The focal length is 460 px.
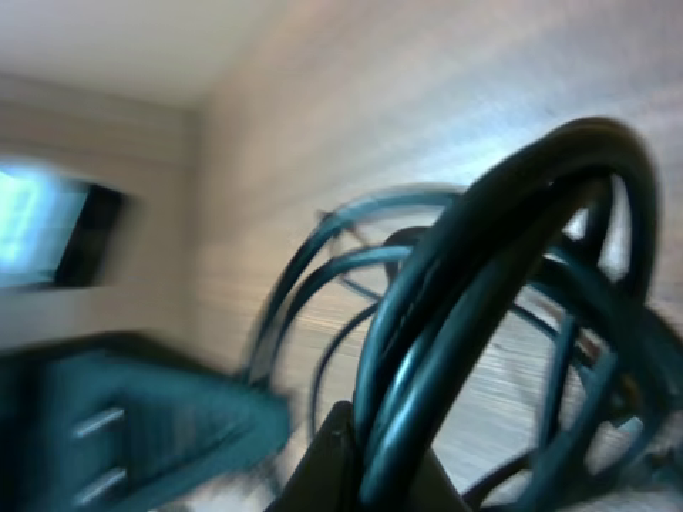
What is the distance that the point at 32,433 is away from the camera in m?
0.145

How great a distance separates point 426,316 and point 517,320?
0.221m

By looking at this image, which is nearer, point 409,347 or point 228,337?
point 409,347

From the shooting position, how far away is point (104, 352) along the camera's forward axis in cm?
15.6

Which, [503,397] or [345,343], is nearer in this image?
[503,397]

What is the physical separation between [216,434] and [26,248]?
8.9 cm

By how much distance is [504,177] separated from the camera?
0.262 feet

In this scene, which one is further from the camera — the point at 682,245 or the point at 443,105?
the point at 443,105

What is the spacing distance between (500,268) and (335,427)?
0.127ft

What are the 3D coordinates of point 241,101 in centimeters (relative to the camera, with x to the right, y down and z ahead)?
(-14.4, -22.5, 68.3)

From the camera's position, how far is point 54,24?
2.126ft

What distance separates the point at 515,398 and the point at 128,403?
0.215 meters

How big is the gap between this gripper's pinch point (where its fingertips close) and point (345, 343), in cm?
34.6

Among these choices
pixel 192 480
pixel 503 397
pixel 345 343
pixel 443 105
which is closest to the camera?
pixel 192 480

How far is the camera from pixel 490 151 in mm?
291

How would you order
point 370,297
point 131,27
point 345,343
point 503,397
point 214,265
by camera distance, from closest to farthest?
point 503,397, point 370,297, point 345,343, point 131,27, point 214,265

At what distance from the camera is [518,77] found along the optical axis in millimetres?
272

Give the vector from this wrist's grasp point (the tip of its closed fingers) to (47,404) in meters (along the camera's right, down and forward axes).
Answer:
(-0.096, 0.011, 0.052)

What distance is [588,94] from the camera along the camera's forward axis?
0.234 m

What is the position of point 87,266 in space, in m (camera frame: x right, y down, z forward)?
(-0.096, 0.004, 0.182)

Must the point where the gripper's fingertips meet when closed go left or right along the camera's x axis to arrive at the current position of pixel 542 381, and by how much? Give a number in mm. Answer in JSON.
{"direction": "right", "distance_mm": 110}

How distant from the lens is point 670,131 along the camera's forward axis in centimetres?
20.0

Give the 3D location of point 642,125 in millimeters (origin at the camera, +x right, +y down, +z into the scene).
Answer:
(145, -63, 211)

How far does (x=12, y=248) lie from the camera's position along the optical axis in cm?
15.9

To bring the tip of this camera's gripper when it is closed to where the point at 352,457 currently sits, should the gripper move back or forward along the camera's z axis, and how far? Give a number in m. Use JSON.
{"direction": "back", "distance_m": 0.025}

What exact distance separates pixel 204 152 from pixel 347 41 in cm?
47.4

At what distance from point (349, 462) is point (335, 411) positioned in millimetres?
19
